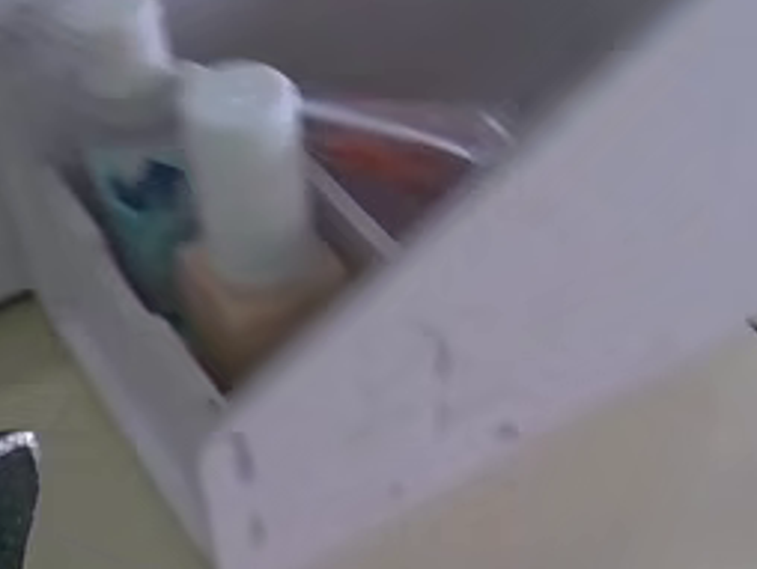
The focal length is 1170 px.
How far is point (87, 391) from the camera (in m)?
0.344
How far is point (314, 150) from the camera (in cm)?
25.0
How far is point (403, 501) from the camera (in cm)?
31.1
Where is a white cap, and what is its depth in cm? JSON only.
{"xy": [111, 19], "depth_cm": 26.7}
